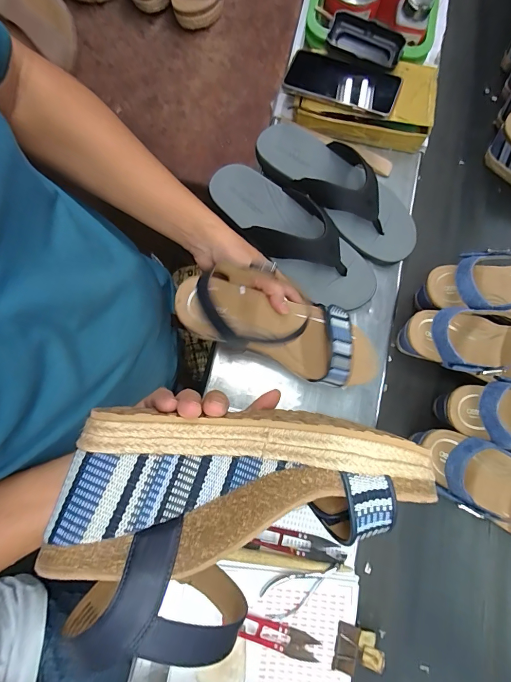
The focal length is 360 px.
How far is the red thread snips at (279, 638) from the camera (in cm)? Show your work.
Opposite edges: (239, 629), (318, 660)
True size ≈ 9.9 cm
Apparent size = √((318 - 239)² + (660 - 629)²) = 85 px
Distance from the camera = focal length × true size / apparent size = 360 × 9.9 / 85 = 41.9 cm
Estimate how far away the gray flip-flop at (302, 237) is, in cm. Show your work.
Opposite edges: (221, 167), (368, 302)
True size ≈ 27.6 cm
Apparent size = √((368 - 221)² + (302 - 167)²) = 200 px
Distance from the camera = focal length × true size / apparent size = 360 × 27.6 / 200 = 49.7 cm
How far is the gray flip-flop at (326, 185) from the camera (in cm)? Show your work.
Opposite edges: (264, 129), (411, 252)
True size ≈ 27.1 cm
Apparent size = √((411 - 264)² + (252 - 129)²) = 192 px
Distance from the camera = focal length × true size / apparent size = 360 × 27.1 / 192 = 50.8 cm
